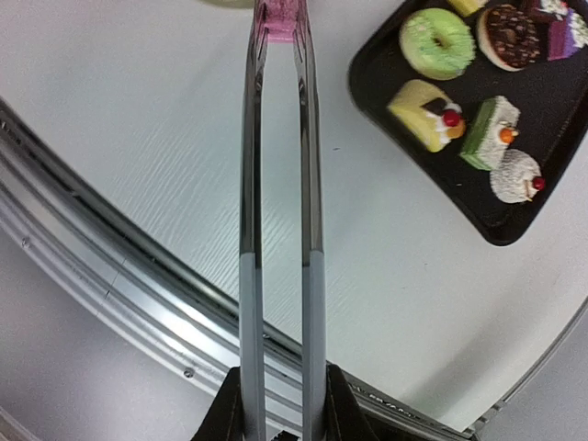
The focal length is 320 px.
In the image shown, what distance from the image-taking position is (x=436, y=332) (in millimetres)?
311

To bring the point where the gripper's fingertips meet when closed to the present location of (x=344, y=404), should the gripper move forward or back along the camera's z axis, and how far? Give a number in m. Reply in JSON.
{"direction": "back", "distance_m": 0.025}

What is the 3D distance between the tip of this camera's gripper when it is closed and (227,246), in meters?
0.208

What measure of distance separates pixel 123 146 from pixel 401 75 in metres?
0.268

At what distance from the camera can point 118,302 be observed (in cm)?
29.3

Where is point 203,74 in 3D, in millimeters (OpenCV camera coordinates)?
(-75, -131, 257)

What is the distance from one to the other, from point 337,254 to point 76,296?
0.940ft

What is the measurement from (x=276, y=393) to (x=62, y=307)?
0.270m

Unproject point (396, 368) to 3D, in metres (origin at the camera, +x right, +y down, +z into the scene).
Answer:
(0.125, 0.170, 0.322)

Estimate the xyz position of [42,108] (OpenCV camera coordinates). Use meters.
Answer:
(-0.270, -0.124, 0.261)

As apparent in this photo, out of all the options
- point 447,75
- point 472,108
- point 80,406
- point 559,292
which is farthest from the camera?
point 80,406

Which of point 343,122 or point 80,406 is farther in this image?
point 80,406

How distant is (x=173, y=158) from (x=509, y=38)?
1.118ft

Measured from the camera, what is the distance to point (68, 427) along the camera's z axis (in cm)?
34.9

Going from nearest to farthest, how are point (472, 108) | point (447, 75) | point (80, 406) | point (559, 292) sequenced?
point (447, 75)
point (472, 108)
point (559, 292)
point (80, 406)

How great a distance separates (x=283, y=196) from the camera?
0.921 feet

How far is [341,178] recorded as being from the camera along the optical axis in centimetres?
27.7

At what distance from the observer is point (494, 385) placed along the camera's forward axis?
0.333 m

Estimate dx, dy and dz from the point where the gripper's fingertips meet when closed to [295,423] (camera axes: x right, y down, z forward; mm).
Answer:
(10, 192, 235)

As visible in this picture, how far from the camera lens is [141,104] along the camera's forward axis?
26.3 cm

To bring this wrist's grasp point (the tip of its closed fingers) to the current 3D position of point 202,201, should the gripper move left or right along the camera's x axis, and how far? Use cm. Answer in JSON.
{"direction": "left", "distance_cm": 7.7}

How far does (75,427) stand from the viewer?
0.347 m

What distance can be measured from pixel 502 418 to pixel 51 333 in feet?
2.196

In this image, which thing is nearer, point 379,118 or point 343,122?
point 379,118

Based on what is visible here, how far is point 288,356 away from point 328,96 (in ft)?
0.852

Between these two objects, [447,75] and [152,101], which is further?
[152,101]

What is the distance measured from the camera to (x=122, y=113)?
26.4cm
